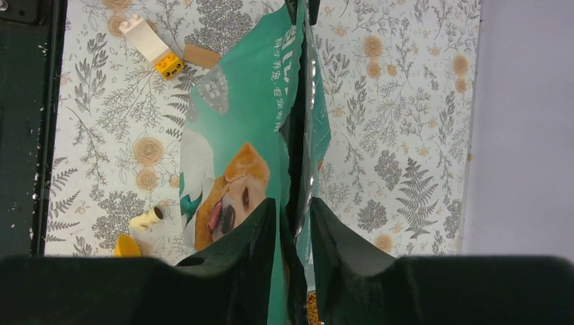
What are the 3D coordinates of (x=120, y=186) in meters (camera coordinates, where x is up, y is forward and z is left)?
(-0.034, 0.431, 0.233)

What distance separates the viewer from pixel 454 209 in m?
0.609

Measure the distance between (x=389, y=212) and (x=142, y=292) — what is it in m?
0.575

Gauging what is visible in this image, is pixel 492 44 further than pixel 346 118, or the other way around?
pixel 492 44

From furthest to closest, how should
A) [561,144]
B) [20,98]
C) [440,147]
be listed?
[440,147]
[561,144]
[20,98]

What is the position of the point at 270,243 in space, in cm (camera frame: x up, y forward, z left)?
(-3.2, 12.3, 0.7)

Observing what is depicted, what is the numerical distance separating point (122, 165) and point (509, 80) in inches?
26.81

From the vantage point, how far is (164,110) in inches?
17.55

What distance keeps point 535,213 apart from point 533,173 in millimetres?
69

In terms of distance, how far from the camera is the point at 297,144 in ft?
0.452

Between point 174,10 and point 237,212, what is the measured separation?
0.363 m

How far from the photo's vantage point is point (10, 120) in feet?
1.283

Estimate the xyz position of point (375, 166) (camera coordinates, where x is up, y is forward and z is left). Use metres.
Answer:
(-0.006, 0.551, -0.161)

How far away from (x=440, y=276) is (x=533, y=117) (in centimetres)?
64.3

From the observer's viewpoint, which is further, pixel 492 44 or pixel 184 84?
pixel 492 44

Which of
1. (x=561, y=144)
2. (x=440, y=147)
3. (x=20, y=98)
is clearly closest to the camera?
(x=20, y=98)

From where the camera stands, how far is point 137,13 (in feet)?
1.415

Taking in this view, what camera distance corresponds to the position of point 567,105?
46.8 centimetres

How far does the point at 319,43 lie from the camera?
51.1cm

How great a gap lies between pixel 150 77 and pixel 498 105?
62.2cm

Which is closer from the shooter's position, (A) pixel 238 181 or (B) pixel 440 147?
(A) pixel 238 181

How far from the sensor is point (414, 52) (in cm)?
56.9

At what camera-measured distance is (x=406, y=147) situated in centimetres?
56.9
